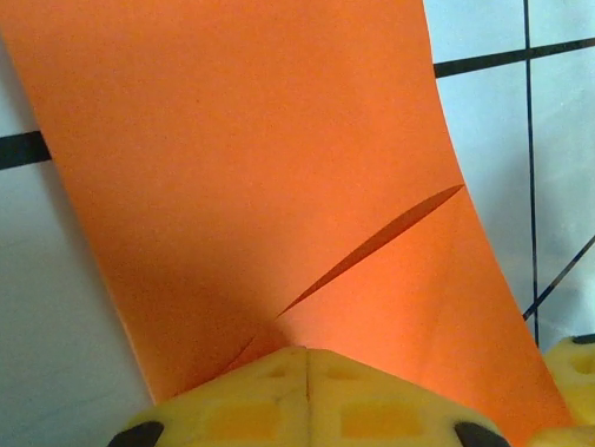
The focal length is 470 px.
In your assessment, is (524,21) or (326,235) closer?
(326,235)

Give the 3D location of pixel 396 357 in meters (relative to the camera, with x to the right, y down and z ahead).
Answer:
(0.026, 0.035, 0.122)

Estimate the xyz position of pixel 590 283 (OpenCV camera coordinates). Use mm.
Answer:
(157, 32, 250)

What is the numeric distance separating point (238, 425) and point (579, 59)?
0.216 metres

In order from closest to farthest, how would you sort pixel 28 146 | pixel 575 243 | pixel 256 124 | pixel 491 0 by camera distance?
pixel 28 146, pixel 256 124, pixel 491 0, pixel 575 243

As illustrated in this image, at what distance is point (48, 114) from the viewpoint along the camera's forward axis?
60 millimetres

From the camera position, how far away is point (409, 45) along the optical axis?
0.372 feet

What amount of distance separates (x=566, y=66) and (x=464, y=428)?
18.5cm

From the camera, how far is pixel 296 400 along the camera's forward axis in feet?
0.234

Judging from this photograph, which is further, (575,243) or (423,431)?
(575,243)

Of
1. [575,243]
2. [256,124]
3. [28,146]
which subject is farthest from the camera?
[575,243]

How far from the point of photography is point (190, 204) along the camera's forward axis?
0.077 metres

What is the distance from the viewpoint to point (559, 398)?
5.40 inches

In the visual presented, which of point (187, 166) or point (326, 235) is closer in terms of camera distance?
point (187, 166)

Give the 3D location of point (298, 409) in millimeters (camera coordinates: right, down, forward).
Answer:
(0, 27, 69)

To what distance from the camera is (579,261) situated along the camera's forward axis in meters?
0.231

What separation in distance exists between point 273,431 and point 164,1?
0.065 metres

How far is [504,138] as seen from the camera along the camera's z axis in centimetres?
15.8

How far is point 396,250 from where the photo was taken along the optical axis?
0.388 ft

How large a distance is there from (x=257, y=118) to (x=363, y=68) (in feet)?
0.107

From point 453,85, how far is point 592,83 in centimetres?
13.5

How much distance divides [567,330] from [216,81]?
22.3cm

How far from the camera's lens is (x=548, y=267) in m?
0.200
